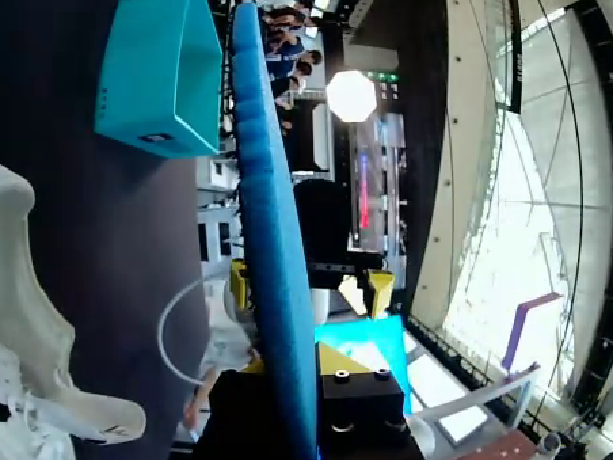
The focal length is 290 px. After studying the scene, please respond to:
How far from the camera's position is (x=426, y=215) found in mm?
5967

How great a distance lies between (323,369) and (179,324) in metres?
0.74

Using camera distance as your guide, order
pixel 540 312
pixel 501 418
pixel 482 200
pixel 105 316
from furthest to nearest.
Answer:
pixel 482 200
pixel 501 418
pixel 540 312
pixel 105 316

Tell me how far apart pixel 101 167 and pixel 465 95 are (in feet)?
19.04

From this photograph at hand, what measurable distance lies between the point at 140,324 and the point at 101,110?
392 millimetres

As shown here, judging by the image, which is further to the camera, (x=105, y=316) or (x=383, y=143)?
(x=383, y=143)

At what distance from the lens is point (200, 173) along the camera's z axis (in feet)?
8.00

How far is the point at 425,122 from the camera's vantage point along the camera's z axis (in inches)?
217.76

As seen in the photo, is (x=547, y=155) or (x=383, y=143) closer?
(x=547, y=155)

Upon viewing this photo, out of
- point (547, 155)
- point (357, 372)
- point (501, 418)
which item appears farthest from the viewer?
point (547, 155)

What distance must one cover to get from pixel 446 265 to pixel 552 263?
2569 mm

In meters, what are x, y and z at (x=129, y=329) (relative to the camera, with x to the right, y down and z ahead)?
(-0.319, 0.176, 0.423)

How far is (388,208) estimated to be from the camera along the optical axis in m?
6.49

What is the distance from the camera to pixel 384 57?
18.568ft

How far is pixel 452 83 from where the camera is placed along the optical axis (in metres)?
4.45

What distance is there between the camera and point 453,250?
17.807 feet

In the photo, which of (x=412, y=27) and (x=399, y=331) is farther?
(x=412, y=27)

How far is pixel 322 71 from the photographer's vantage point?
221.38 inches

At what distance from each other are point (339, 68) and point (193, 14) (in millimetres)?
6157

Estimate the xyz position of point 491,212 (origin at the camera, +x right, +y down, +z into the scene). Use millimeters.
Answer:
(3404, -334, 4499)

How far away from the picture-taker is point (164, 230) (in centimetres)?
65.3

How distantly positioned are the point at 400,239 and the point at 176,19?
6.83 metres

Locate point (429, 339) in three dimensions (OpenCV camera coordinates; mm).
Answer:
(2649, 2374, 5490)
